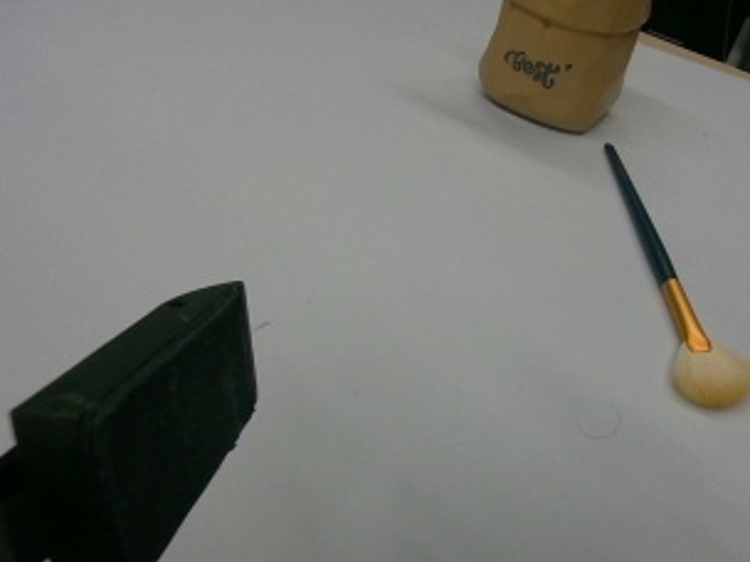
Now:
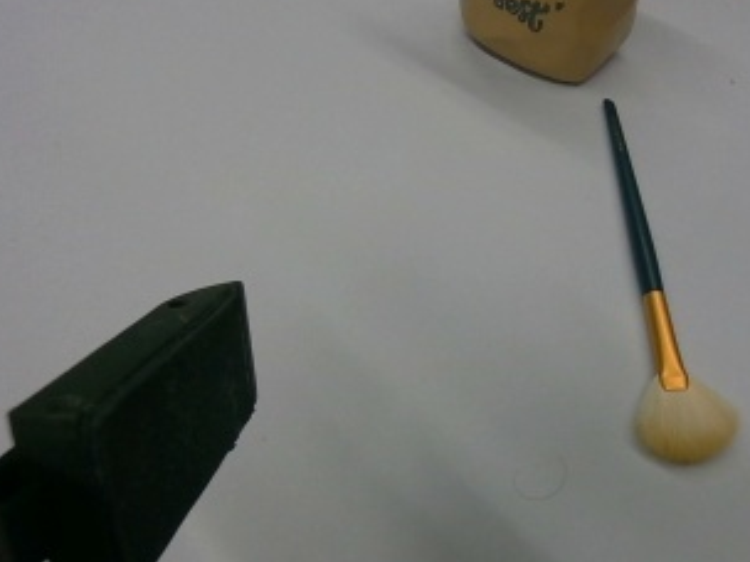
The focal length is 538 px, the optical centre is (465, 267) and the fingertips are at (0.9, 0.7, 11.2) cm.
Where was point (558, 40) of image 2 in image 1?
[567, 95]
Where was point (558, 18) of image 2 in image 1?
[567, 77]
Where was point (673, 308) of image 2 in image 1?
[687, 292]
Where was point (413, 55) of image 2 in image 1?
[440, 109]
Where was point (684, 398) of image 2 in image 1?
[710, 357]
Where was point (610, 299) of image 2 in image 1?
[632, 288]
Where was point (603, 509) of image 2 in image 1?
[655, 443]
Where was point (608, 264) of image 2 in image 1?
[627, 262]
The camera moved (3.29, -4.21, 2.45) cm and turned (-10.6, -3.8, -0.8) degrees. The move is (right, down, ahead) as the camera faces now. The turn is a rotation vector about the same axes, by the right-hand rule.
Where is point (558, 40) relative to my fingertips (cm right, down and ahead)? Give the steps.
In image 1: (567, 95)
Lens distortion: small
With the camera's turn undone = (567, 95) rotated by (10.6, 3.8, 0.8) degrees = (618, -25)
Disparity in y = -25 - 40 = -65 px
Pixels from centre = -25 - 267 = -292 px
Depth = (focal length * move down - pixels from centre * move ahead) / disparity = (538 * (-4.21) - (-292) * 2.45) / (-65) = (-2264.98 - (-715.4)) / (-65) = -1549.58 / (-65) = 23.8 cm
Right of the camera = (x - centre x) * depth / focal length = (558 - 465) * 23.8 / 538 = 4.1 cm
Down from the camera = (y - centre y) * depth / focal length = (40 - 267) * 23.8 / 538 = -10.0 cm
Offset = (right, down, depth) - fingertips = (4.1, -10.0, 23.8) - (0.9, 0.7, 11.2) = (3.2, -10.7, 12.6) cm
Would the fingertips close on that exact spot? no
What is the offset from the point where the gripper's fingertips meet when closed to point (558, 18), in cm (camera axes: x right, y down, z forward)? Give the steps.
In image 1: (567, 77)
Lens distortion: small
With the camera's turn undone = (567, 77) rotated by (10.6, 3.8, 0.8) degrees = (619, -47)
Disparity in y = -47 - 18 = -65 px
Pixels from centre = -47 - 267 = -314 px
Depth = (focal length * move down - pixels from centre * move ahead) / disparity = (538 * (-4.21) - (-314) * 2.45) / (-65) = (-2264.98 - (-769.3)) / (-65) = -1495.68 / (-65) = 23.0 cm
Right of the camera = (x - centre x) * depth / focal length = (558 - 465) * 23.0 / 538 = 4.0 cm
Down from the camera = (y - centre y) * depth / focal length = (18 - 267) * 23.0 / 538 = -10.6 cm
Offset = (right, down, depth) - fingertips = (4.0, -10.6, 23.0) - (0.9, 0.7, 11.2) = (3.1, -11.3, 11.8) cm
Would the fingertips close on that exact spot? no
